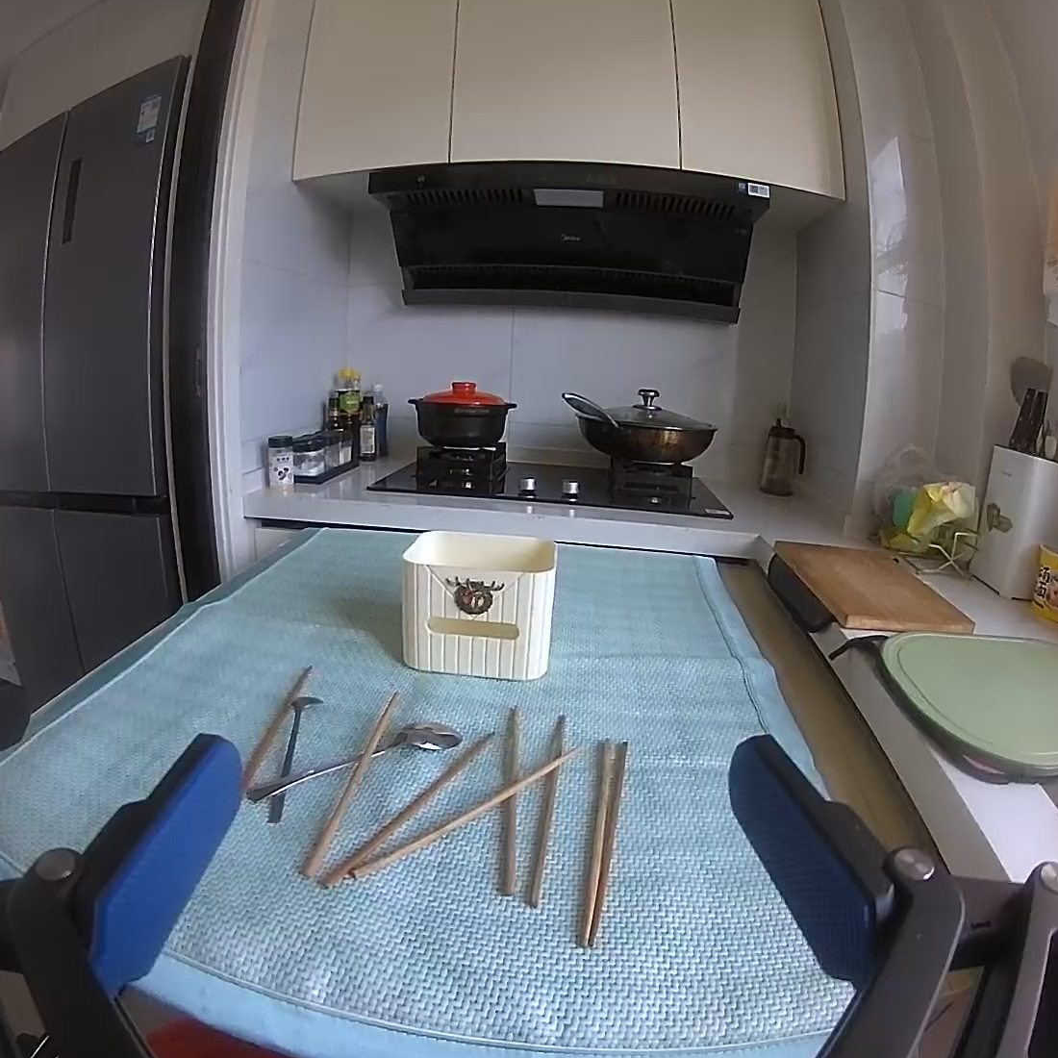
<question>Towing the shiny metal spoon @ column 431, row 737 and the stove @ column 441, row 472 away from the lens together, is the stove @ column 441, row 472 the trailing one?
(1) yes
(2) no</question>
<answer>(2) no</answer>
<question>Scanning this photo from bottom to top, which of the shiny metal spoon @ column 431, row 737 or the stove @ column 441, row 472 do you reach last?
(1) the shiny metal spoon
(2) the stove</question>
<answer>(2) the stove</answer>
